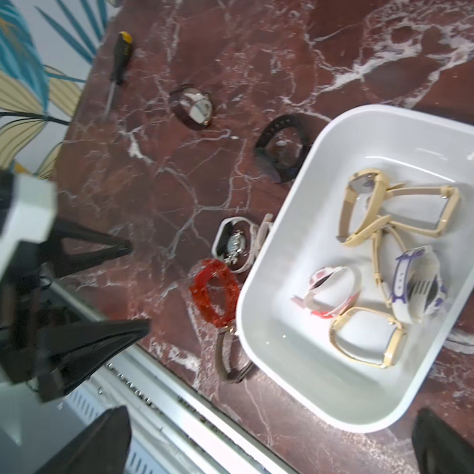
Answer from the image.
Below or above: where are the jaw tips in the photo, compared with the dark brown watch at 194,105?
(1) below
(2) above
(1)
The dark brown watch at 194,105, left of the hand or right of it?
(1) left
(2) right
(1)
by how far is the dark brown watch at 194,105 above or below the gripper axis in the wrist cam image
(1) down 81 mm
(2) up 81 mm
(2)
